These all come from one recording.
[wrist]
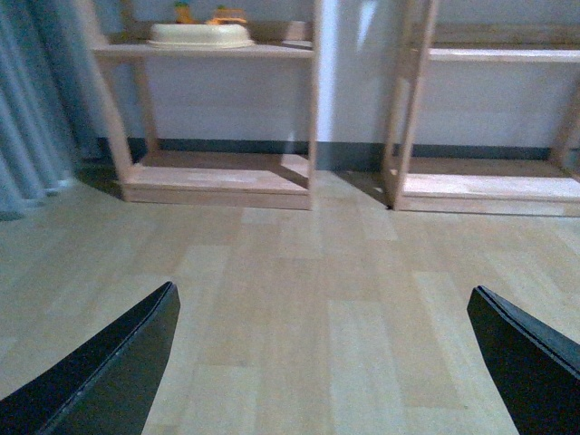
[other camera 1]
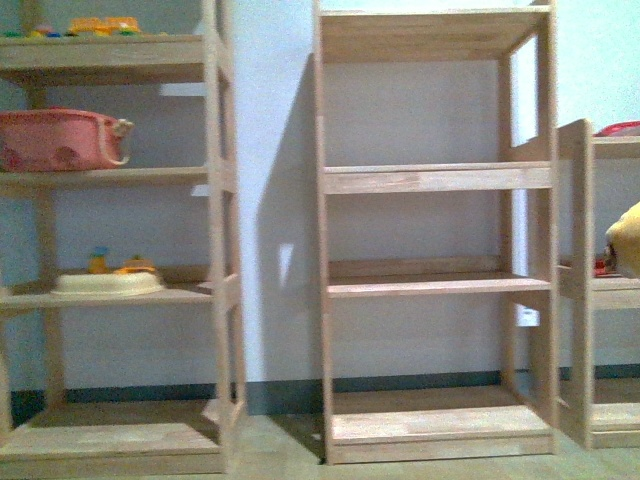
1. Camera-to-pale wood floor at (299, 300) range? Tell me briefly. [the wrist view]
I'd say 80.9 cm.
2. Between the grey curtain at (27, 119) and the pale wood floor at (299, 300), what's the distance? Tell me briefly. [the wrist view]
It's about 98.5 cm.
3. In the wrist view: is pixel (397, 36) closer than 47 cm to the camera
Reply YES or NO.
NO
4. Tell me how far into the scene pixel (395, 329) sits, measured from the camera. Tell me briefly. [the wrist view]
Estimated at 73.9 cm.
